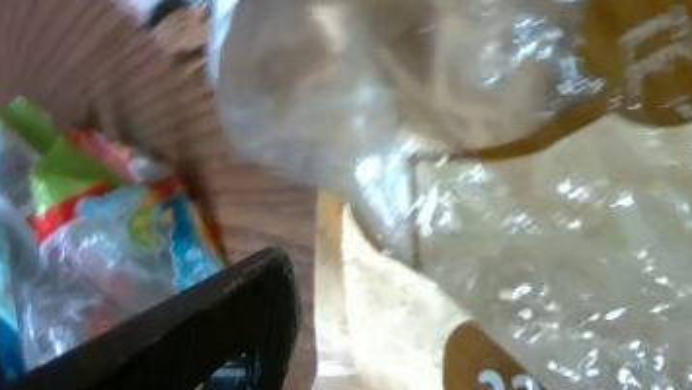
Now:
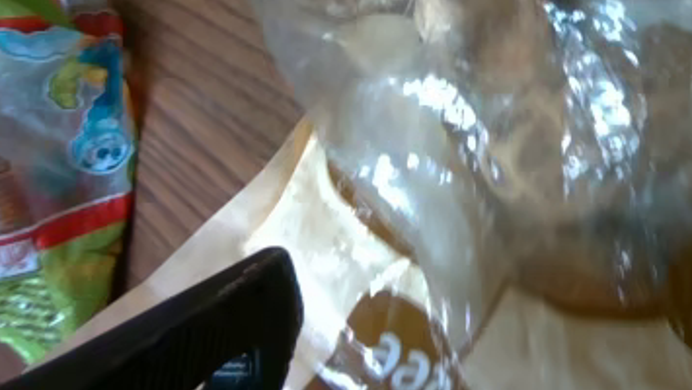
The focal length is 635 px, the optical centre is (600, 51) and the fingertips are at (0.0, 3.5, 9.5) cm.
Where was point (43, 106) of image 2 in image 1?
[134, 251]
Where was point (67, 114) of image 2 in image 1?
[157, 254]
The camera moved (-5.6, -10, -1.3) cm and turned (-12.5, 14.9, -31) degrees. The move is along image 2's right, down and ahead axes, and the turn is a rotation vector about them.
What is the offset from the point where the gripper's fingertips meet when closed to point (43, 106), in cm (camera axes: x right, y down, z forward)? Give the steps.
In image 1: (134, 251)
Lens distortion: small
Corrected for the turn = (134, 251) rotated by (12.5, -14.9, 31) degrees = (-194, -246)
Parallax in y = -246 − 106 = -352 px
Pixels from centre = -246 − 51 = -297 px
Depth = (focal length × move down − pixels from centre × move ahead) / parallax = (635 × (-10) − (-297) × (-1.3)) / (-352) = (-6350 − 386.1) / (-352) = -6736.1 / (-352) = 19.1 cm
Right of the camera ≈ -17.0 cm
Down from the camera ≈ 1.7 cm
Offset = (right, down, depth) − fingertips = (-17.0, 1.7, 19.1) − (0.0, 3.5, 9.5) = (-17.0, -1.8, 9.6) cm
Between the fingers? no
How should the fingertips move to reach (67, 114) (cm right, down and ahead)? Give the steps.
In image 1: (157, 254)
Lens distortion: small
Corrected for the turn = (157, 254) rotated by (12.5, -14.9, 31) degrees = (-160, -224)
Parallax in y = -224 − 114 = -338 px
Pixels from centre = -224 − 51 = -275 px
Depth = (focal length × move down − pixels from centre × move ahead) / parallax = (635 × (-10) − (-275) × (-1.3)) / (-338) = (-6350 − 357.5) / (-338) = -6707.5 / (-338) = 19.8 cm
Right of the camera ≈ -16.9 cm
Down from the camera ≈ 2.0 cm
Offset = (right, down, depth) − fingertips = (-16.9, 2.0, 19.8) − (0.0, 3.5, 9.5) = (-16.9, -1.5, 10.3) cm
Between the fingers? no
